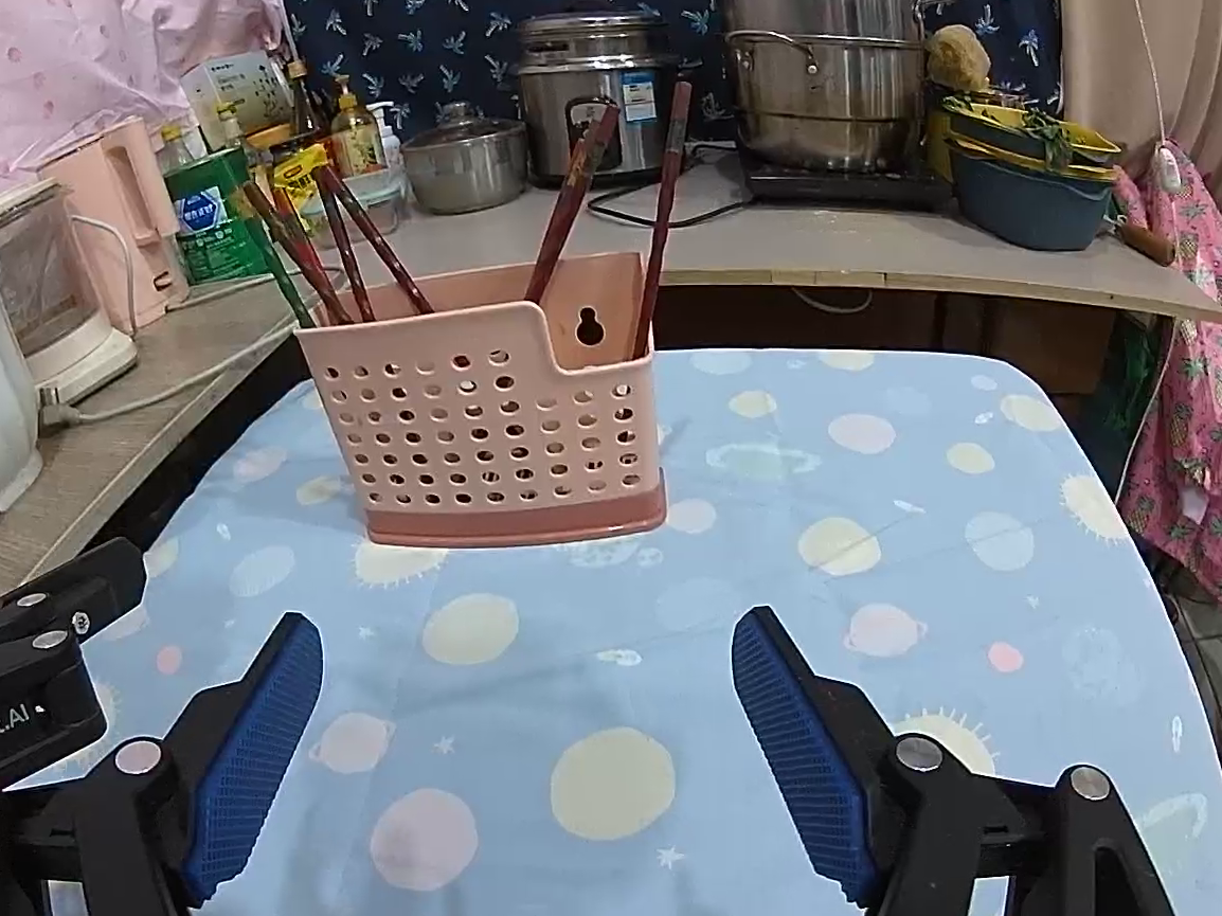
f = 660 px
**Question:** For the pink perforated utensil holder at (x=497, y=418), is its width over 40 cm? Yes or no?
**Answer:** no

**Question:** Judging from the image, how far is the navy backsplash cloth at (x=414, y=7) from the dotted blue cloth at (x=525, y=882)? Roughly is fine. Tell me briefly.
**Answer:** ~129 cm

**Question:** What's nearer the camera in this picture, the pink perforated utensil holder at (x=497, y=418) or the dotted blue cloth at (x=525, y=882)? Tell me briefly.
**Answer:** It's the dotted blue cloth.

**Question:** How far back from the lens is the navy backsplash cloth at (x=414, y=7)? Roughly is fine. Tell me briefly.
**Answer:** About 100 cm from the camera.

